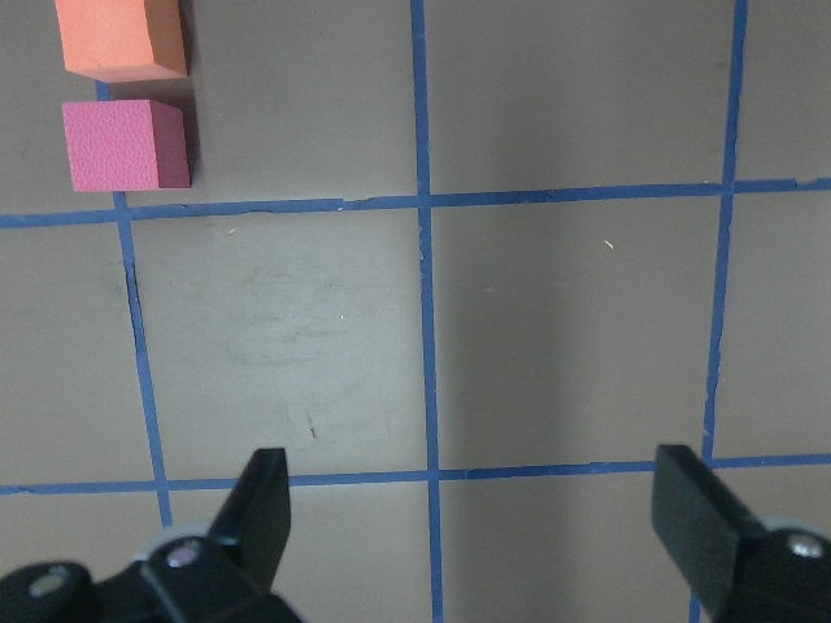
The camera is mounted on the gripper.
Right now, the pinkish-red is 36.7 cm from the gripper tips.
